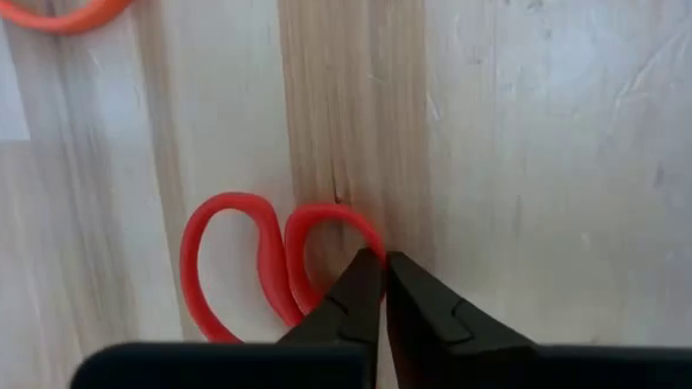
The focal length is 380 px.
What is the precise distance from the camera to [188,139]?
98 mm

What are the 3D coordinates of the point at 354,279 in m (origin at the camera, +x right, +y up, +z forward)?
(0.002, -0.019, 0.083)

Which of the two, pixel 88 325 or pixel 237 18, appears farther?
pixel 88 325

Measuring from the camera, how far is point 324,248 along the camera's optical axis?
0.333ft

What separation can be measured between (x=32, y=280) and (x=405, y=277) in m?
0.114

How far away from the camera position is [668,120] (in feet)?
0.266

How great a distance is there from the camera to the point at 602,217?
87 mm

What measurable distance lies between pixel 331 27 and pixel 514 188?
56 millimetres

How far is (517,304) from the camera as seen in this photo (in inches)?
3.72

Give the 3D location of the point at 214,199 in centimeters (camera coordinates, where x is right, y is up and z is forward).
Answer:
(-3.4, -0.1, 9.8)

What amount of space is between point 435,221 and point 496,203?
15 millimetres

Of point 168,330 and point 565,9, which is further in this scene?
point 168,330

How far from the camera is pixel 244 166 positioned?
9.7 centimetres

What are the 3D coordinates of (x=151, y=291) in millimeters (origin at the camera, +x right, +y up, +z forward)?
(-57, -28, 110)

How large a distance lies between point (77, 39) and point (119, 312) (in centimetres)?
7.6

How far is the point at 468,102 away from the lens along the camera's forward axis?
0.086 meters

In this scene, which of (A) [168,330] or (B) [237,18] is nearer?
(B) [237,18]

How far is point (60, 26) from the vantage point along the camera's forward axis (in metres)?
0.094

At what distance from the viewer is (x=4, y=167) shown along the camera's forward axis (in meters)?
0.108

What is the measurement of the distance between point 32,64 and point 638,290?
0.535 feet

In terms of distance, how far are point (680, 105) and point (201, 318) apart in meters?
0.124
